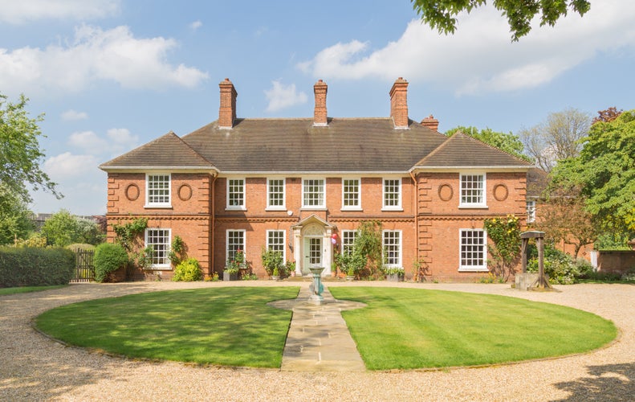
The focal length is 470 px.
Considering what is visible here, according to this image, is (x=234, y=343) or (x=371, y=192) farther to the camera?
(x=371, y=192)

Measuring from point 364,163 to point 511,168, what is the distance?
7.94 metres

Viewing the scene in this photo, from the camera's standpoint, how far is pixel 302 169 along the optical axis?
87.4 feet

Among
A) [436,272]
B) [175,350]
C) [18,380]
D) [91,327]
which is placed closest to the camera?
[18,380]

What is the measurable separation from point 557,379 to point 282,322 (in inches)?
241

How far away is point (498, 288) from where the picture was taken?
2172 cm

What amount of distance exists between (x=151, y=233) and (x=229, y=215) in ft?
14.2

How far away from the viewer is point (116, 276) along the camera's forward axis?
24531 mm

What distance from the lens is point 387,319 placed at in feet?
38.8

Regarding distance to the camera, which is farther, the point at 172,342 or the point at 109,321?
the point at 109,321

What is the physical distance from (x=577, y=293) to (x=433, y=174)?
30.3ft

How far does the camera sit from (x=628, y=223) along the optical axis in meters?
21.4

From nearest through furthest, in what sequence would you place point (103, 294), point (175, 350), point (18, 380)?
1. point (18, 380)
2. point (175, 350)
3. point (103, 294)

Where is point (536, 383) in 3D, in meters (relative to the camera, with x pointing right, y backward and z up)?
(3.29, -7.02, -2.73)

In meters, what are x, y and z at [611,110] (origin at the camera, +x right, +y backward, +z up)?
(28.87, -45.91, 8.87)

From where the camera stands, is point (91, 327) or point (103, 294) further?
point (103, 294)

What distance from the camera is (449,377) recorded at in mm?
7258

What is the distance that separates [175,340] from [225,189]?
1793 cm

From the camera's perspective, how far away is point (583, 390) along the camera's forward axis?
6.71 m

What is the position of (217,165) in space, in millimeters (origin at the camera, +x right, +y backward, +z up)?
(-5743, -26953, 2061)

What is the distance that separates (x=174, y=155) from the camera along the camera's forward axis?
25.6 metres

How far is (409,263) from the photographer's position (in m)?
26.3

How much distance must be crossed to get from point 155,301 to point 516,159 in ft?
65.1
